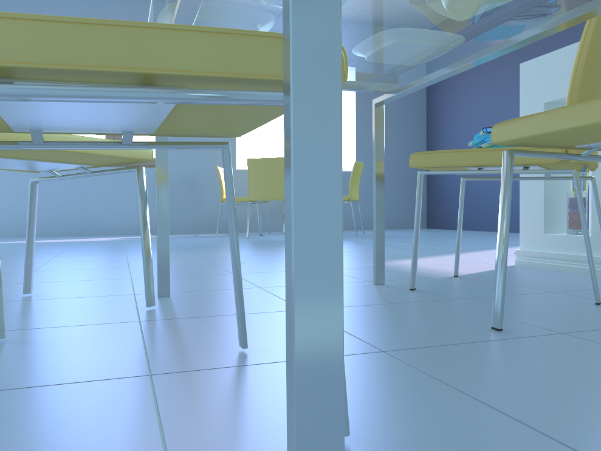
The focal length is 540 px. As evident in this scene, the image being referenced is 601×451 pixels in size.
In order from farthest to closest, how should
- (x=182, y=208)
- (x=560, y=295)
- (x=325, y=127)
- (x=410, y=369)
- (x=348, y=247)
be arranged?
(x=182, y=208), (x=348, y=247), (x=560, y=295), (x=410, y=369), (x=325, y=127)

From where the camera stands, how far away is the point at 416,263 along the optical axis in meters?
1.49

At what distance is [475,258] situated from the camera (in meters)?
2.48

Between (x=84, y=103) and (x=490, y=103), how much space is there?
5.69 metres

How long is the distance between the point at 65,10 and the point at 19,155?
5186 millimetres

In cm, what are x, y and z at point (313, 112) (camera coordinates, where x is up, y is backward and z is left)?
(7, -31, -1)

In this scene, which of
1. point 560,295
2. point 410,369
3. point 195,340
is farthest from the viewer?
point 560,295

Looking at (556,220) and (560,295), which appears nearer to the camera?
(560,295)

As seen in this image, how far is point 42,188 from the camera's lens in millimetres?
5434

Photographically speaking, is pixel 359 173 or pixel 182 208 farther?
pixel 182 208

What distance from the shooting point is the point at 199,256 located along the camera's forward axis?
8.95 feet

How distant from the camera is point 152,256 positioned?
280 centimetres

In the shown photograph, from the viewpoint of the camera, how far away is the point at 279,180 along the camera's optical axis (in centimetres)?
469

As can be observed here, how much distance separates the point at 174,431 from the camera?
1.77 ft

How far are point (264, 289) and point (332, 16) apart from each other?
128 cm

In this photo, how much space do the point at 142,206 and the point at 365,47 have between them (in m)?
0.61

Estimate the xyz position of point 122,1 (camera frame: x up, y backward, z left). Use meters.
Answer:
(2.34, -5.65, 1.86)

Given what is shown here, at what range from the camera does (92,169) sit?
5583mm

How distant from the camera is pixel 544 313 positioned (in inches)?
44.8

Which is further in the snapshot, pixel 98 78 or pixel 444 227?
pixel 444 227

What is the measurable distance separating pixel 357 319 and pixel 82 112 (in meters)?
0.70

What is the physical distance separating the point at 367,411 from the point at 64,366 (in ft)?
1.49

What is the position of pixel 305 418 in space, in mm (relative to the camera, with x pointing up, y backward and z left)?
(-112, -313, -3)
